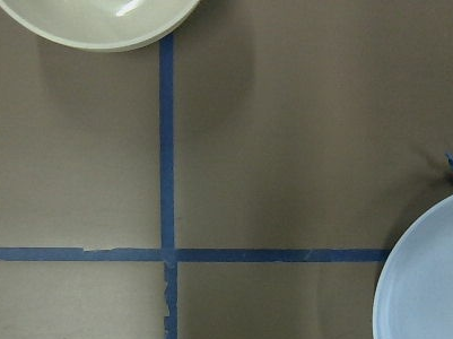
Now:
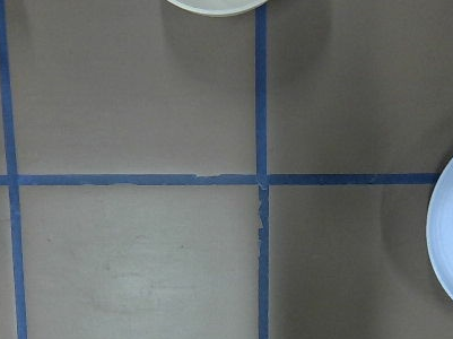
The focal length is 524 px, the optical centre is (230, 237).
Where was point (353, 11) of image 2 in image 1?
[281, 50]
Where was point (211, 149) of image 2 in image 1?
[103, 216]
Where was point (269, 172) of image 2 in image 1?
[177, 246]
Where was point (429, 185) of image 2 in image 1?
[377, 264]
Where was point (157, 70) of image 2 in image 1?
[33, 115]
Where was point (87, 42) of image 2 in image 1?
out of view
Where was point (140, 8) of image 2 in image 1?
[10, 36]
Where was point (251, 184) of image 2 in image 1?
[154, 261]
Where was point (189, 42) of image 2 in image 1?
[74, 80]
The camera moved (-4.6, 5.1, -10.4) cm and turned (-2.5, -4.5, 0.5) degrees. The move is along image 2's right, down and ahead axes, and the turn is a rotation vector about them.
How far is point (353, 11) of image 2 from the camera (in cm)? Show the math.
Match in image 1: (281, 50)
Lens distortion: small
Without the rotation = (281, 50) rotated by (2.5, 4.5, -0.5) degrees = (322, 21)
Shift in x = 322 - 353 = -31 px
Pixels from centre = 322 - 230 = 92 px
Depth = (focal length * move right - pixels from centre * move ahead) / shift = (524 * (-4.6) - 92 * (-10.4)) / (-31) = (-2410.4 - (-956.8)) / (-31) = -1453.6 / (-31) = 46.9 cm
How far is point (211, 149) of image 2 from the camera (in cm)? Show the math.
Match in image 1: (103, 216)
Lens distortion: small
Without the rotation = (103, 216) rotated by (2.5, 4.5, -0.5) degrees = (145, 194)
Shift in x = 145 - 211 = -66 px
Pixels from centre = 145 - 230 = -85 px
Depth = (focal length * move right - pixels from centre * move ahead) / shift = (524 * (-4.6) - (-85) * (-10.4)) / (-66) = (-2410.4 - 884) / (-66) = -3294.4 / (-66) = 49.9 cm
